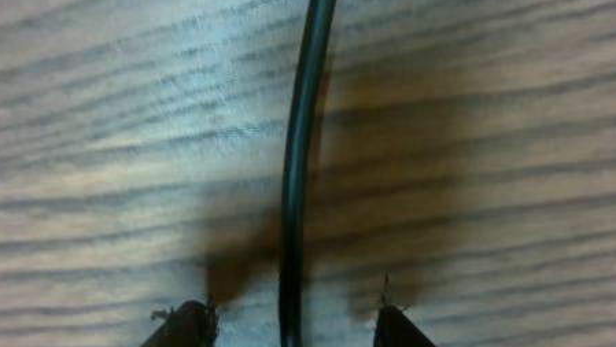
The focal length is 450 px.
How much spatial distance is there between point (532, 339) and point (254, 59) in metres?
0.092

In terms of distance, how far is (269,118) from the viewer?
0.095 meters

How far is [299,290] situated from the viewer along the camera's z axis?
0.343ft

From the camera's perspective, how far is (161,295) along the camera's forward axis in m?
0.106

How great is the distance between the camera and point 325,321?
107 mm

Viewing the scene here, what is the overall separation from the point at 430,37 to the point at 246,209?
0.054 m

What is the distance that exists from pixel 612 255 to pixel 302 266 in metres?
0.071

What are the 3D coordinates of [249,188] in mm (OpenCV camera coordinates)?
(-13, 3, 99)

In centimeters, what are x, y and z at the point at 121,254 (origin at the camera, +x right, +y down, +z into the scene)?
(-4.4, 1.9, 10.3)

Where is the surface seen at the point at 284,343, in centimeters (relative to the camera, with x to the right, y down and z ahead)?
(-0.6, 4.1, 10.7)

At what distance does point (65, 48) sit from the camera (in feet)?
0.302

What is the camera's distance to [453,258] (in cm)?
10.3

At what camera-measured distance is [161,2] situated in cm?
9.0

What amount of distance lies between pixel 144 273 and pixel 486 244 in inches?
3.12

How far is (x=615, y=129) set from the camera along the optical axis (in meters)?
0.095

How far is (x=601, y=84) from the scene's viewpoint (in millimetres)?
93

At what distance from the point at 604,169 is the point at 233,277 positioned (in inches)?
3.38

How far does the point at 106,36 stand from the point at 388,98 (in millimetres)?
61
